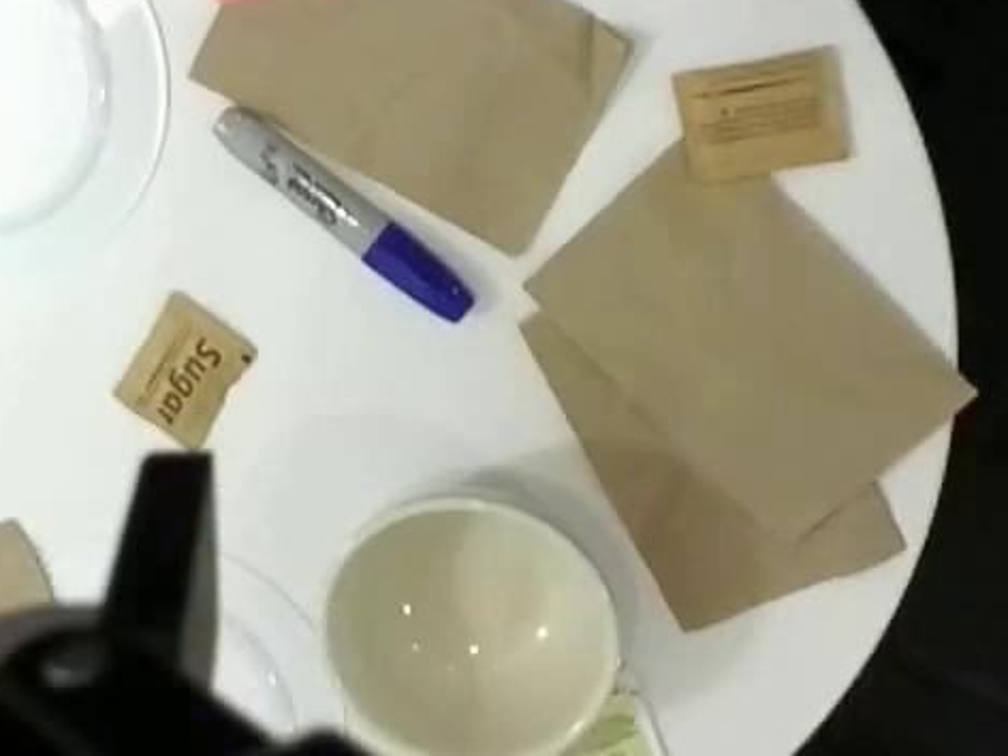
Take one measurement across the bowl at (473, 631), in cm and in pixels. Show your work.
Real size ≈ 13.2 cm
Edge pixels: (335, 572), (606, 692)
Size in pixels = √((606 − 335)² + (692 − 572)²) = 296 px
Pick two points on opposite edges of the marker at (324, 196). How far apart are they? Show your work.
Real size ≈ 13.7 cm
Edge pixels: (222, 113), (467, 313)
Size in pixels = √((467 − 222)² + (313 − 113)²) = 316 px
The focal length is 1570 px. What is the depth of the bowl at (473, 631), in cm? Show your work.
Distance = focal length × real size / size in pixels = 1570 × 13.2 / 296 = 70.0 cm
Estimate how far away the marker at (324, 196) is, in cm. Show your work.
Distance = focal length × real size / size in pixels = 1570 × 13.7 / 316 = 68.1 cm
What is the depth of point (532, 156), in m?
0.664
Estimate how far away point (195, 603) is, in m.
0.134
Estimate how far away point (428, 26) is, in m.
0.656
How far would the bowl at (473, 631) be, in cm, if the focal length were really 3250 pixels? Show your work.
Distance = focal length × real size / size in pixels = 3250 × 13.2 / 296 = 144.9 cm
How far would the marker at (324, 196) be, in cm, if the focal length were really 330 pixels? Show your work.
Distance = focal length × real size / size in pixels = 330 × 13.7 / 316 = 14.3 cm
